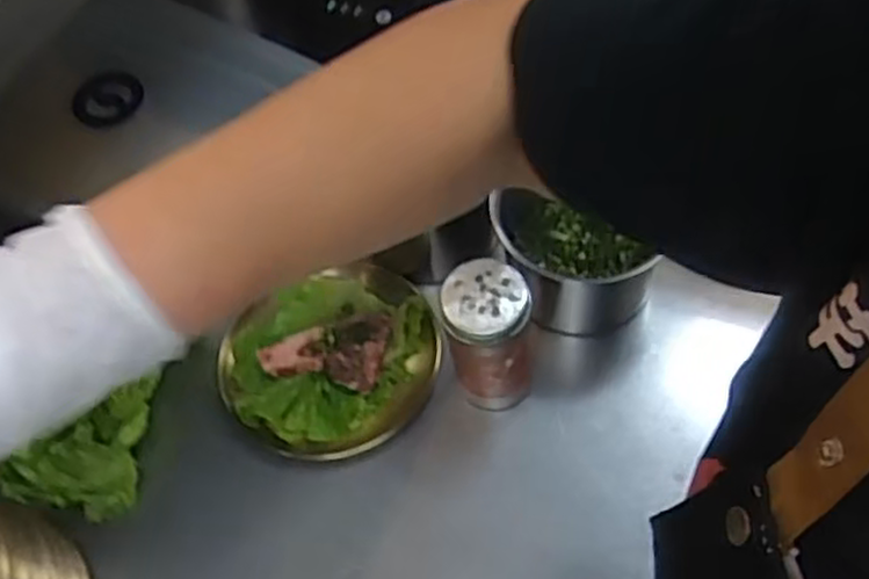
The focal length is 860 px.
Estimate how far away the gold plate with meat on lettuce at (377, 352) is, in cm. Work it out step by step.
Opposite edges: (217, 359), (442, 359)
Real size ~ 17.1 cm
Size in pixels = 442 - 217 = 225 px
Depth = focal length * real size / size in pixels = 860 * 17.1 / 225 = 65.4 cm
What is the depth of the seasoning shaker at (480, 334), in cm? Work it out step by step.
Opposite edges: (478, 257), (503, 409)
Real size ~ 10.8 cm
Size in pixels = sqrt((503 - 478)**2 + (409 - 257)**2) = 154 px
Depth = focal length * real size / size in pixels = 860 * 10.8 / 154 = 60.3 cm
